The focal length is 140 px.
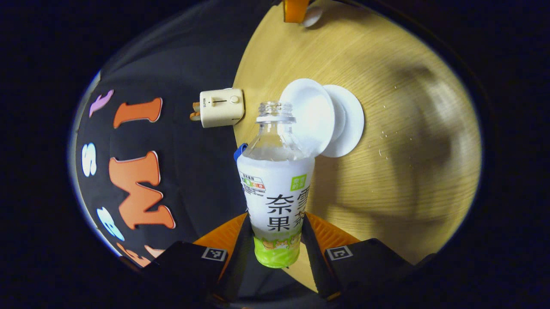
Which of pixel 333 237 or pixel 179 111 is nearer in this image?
pixel 333 237

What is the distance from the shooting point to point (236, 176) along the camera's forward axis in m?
0.597

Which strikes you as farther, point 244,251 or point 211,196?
point 211,196

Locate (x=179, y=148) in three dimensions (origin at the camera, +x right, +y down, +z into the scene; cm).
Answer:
(-41.5, -4.7, 49.3)

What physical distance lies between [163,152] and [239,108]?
0.397m

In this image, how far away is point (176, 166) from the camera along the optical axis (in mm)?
469

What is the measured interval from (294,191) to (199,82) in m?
0.866

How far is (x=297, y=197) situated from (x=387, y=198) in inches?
4.10

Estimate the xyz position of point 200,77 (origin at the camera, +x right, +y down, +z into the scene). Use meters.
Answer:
(-0.444, -0.548, 0.594)

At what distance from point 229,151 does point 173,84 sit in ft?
1.888

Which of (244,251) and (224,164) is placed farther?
(224,164)

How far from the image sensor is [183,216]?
0.425 m

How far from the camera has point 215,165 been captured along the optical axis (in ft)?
1.840

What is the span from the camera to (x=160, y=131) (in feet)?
1.484

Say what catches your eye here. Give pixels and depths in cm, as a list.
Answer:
- bottle [276, 189]: 8.1 cm

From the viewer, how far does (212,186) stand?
528 mm

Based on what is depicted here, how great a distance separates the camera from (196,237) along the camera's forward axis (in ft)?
1.375

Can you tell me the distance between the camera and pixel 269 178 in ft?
0.258
